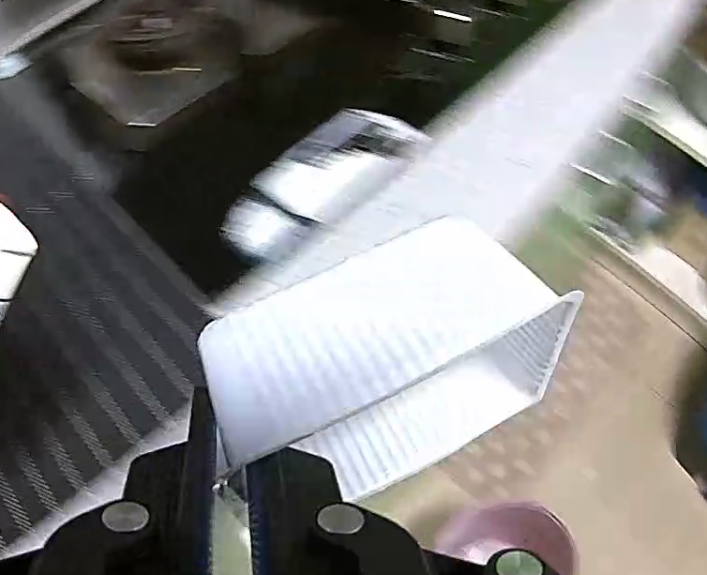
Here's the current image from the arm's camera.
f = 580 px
depth of pixel x=52, y=519 (inches): 10
pixel x=97, y=122 camera distance (inches): 17
farther object (pixel x=31, y=456 | pixel x=190, y=552): pixel x=31, y=456
pixel x=291, y=167 depth (inches): 15
farther from lens, pixel x=637, y=324 or pixel x=556, y=166: pixel x=637, y=324
true distance pixel x=97, y=122 to pixel x=52, y=519 (inches): 12
measured distance pixel x=556, y=166 to pixel x=637, y=324 (inches): 39
